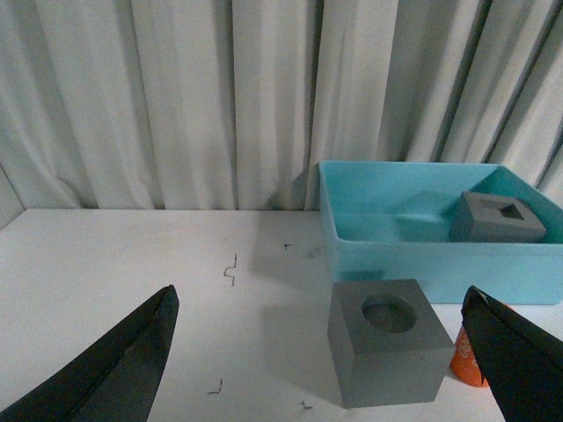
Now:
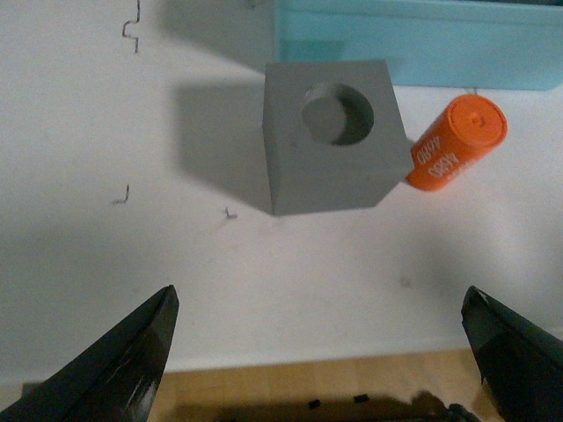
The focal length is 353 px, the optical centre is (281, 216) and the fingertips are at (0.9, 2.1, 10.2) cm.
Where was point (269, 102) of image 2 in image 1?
[338, 306]
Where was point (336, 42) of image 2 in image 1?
[377, 272]
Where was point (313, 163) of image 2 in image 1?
[377, 344]
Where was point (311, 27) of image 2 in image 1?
[359, 262]
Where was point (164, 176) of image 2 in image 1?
[252, 372]
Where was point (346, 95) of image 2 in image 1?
[392, 302]
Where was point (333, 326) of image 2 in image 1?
out of view
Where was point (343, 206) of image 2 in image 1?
[406, 396]
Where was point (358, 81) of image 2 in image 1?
[398, 291]
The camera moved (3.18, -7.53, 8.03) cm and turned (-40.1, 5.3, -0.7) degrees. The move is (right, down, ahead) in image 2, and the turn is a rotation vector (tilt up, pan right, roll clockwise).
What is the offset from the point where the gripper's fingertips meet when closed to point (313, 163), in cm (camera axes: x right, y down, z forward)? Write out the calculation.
Match in image 1: (377, 344)
Lens distortion: small
With the camera's turn undone = (377, 344) rotated by (40.1, -5.3, 0.7) degrees = (342, 87)
Disparity in y = 87 - 163 = -76 px
Pixels from centre = 87 - 216 = -129 px
Depth = (focal length × move down - pixels from centre × move ahead) / disparity = (353 × (-7.53) - (-129) × 8.03) / (-76) = (-2658.09 - (-1035.87)) / (-76) = -1622.22 / (-76) = 21.3 cm
Right of the camera = (x - centre x) × depth / focal length = (313 - 281) × 21.3 / 353 = 1.9 cm
Down from the camera = (y - centre y) × depth / focal length = (163 - 216) × 21.3 / 353 = -3.2 cm
From the fingertips = (right, down, depth) - fingertips = (1.9, -3.2, 21.3) - (0.9, 2.1, 10.2) = (1.0, -5.3, 11.1) cm
Between the fingers? no
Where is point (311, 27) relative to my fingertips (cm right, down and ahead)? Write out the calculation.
Match in image 1: (359, 262)
Lens distortion: small, but the shift is too small to rely on once the turn is undone
Depth by eye ≈ 26.9 cm
Right of the camera = (x - centre x) × depth / focal length = (311 - 281) × 26.9 / 353 = 2.3 cm
Down from the camera = (y - centre y) × depth / focal length = (27 - 216) × 26.9 / 353 = -14.4 cm
From the fingertips = (right, down, depth) - fingertips = (2.3, -14.4, 26.9) - (0.9, 2.1, 10.2) = (1.4, -16.5, 16.7) cm
Between the fingers? no
